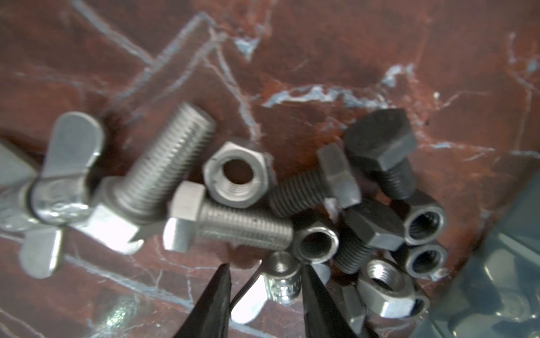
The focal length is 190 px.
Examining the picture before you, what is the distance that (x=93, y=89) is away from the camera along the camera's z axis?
0.070 meters

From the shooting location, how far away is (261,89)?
0.238 feet

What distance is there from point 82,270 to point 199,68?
11.5 cm

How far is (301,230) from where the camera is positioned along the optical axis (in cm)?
8.3

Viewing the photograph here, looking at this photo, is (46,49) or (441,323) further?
(441,323)

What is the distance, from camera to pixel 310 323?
7.9cm

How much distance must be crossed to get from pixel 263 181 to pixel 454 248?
11.8cm

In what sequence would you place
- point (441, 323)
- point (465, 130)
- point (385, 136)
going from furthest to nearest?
point (441, 323), point (465, 130), point (385, 136)

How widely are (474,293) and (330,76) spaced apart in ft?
0.435

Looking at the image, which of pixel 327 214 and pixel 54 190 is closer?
pixel 54 190

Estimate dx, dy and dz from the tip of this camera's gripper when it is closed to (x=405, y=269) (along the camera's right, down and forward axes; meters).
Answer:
(0.070, -0.003, 0.002)

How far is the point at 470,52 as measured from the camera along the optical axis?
0.234 feet

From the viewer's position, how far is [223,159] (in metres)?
0.070

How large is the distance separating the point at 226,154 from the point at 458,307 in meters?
0.151

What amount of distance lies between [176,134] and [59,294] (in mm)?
121

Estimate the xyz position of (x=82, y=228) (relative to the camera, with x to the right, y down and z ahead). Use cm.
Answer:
(-7.4, 2.2, 7.5)

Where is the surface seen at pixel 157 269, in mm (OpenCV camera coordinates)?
(-60, 51, 102)

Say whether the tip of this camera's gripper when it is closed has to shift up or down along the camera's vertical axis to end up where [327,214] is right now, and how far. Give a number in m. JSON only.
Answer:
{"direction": "up", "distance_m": 0.029}

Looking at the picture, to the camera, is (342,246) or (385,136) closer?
(385,136)

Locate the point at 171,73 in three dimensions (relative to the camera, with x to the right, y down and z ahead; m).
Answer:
(-0.036, -0.032, 0.069)

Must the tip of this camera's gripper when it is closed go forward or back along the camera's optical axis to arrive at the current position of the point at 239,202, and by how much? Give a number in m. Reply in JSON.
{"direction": "back", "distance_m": 0.018}

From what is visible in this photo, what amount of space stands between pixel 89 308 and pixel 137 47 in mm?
136

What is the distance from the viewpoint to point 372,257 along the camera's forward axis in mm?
104

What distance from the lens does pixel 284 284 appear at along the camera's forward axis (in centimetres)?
8.3

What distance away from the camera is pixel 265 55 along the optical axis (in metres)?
0.069

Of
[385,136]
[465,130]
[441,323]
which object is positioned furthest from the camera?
[441,323]

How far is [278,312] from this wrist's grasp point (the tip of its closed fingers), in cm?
4.2
